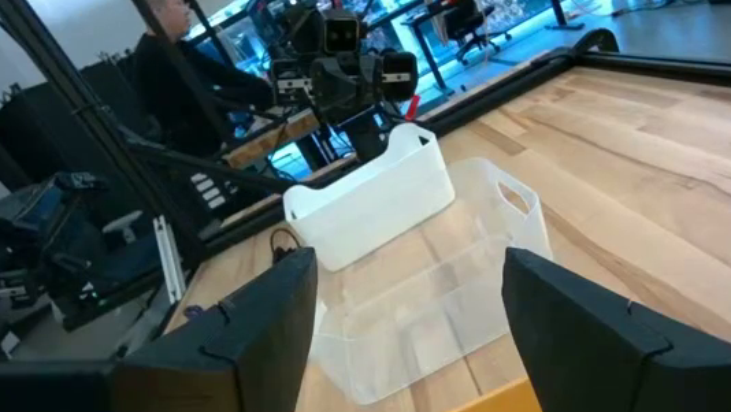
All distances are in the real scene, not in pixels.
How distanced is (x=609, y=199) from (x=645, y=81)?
269 millimetres

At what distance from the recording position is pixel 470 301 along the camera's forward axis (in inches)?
12.71

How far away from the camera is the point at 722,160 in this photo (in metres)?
0.353

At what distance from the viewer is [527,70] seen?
75.4 centimetres

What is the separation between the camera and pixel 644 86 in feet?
1.763

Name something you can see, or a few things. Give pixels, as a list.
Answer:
- person (171, 32)

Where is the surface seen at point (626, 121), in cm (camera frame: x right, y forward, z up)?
(29.0, 48.4, 9.5)

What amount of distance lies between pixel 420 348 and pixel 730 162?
0.289 meters

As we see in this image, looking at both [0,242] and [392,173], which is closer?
[392,173]

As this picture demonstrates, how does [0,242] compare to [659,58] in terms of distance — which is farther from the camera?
[0,242]

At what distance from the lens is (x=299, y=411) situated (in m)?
0.348

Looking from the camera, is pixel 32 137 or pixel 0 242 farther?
pixel 32 137

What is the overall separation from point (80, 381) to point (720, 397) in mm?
63

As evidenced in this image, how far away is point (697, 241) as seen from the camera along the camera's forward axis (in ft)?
0.975

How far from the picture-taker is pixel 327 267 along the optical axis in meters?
0.513

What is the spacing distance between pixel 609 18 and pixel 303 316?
14.472ft

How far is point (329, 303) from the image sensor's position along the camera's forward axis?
46.4cm

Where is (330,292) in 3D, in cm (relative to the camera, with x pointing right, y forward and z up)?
(-3.7, 47.9, -9.2)
